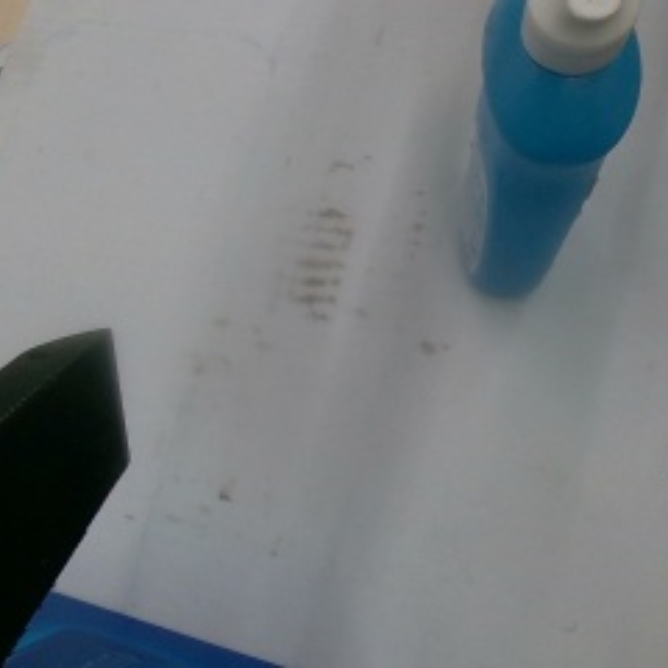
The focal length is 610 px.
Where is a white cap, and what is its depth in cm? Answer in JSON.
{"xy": [574, 32], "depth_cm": 17.4}
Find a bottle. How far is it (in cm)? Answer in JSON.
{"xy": [563, 70], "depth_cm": 18.7}
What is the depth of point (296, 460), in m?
0.35
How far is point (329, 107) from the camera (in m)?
0.40
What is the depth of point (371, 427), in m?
0.35
